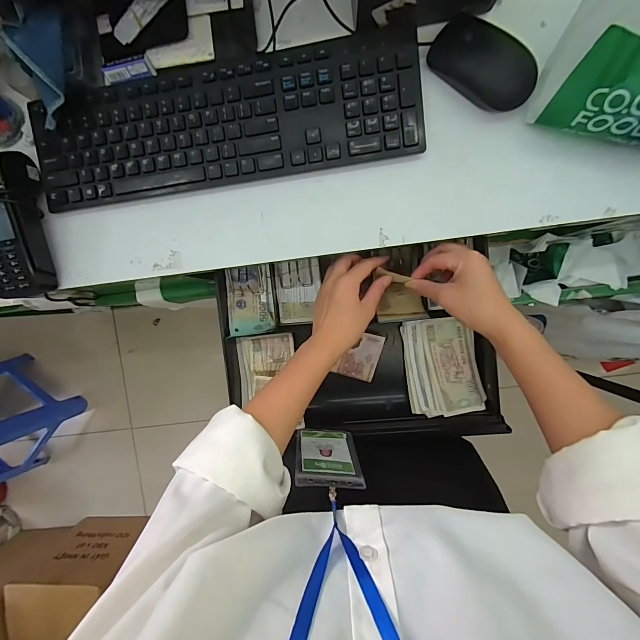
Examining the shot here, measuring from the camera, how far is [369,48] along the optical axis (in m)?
0.351

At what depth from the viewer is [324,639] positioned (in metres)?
0.186

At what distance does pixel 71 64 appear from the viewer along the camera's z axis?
1.116 ft

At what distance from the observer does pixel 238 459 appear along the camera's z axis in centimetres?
28.2

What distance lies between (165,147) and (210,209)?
82 millimetres

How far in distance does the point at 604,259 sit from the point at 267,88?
0.539 meters

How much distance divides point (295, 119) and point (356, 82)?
0.236 ft

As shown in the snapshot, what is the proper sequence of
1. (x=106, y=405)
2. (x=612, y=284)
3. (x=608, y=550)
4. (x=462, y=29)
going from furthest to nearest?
1. (x=106, y=405)
2. (x=612, y=284)
3. (x=462, y=29)
4. (x=608, y=550)

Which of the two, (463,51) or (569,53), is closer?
(569,53)

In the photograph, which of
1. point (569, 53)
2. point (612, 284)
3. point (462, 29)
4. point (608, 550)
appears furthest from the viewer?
point (612, 284)

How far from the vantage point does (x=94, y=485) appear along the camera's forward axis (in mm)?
1532

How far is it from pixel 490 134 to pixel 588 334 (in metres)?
0.491

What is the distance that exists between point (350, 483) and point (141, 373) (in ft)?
3.981

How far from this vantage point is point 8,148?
1.304 feet

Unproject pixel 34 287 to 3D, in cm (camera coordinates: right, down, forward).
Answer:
(-33.9, -3.9, 38.7)

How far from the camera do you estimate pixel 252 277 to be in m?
0.488

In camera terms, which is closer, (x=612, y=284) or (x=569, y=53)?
(x=569, y=53)

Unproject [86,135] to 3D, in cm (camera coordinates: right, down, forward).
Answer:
(-26.7, -21.1, 37.3)

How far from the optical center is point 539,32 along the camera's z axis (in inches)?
14.14

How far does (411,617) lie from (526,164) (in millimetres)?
409

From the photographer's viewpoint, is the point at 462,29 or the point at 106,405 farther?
the point at 106,405

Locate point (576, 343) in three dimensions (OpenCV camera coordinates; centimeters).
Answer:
(50.5, 4.6, 70.8)

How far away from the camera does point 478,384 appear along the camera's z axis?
47.7 cm
